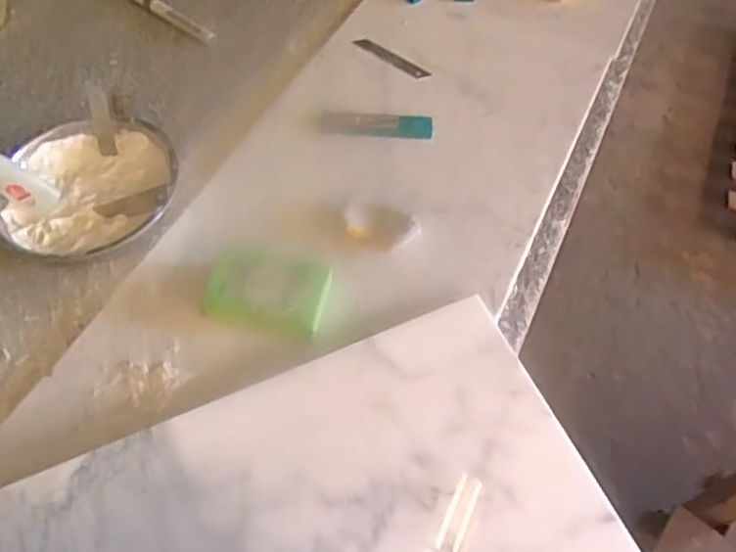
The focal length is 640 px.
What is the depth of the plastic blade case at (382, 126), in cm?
65.3
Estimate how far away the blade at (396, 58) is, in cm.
72.5
